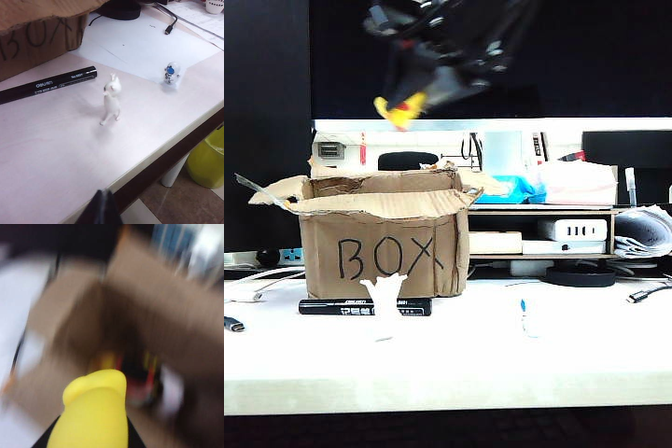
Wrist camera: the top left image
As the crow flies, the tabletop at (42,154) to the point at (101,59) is 20.7 centimeters.
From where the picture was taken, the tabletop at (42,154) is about 22.5 centimeters away.
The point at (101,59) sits 37.2 centimeters from the camera.
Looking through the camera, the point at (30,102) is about 28.2 centimeters away.
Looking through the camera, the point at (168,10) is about 57.5 centimeters away.
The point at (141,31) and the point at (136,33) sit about 1.7 centimeters from each other.
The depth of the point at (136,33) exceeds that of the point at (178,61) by 7.9 centimeters.
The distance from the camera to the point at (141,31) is 47.3 centimeters.
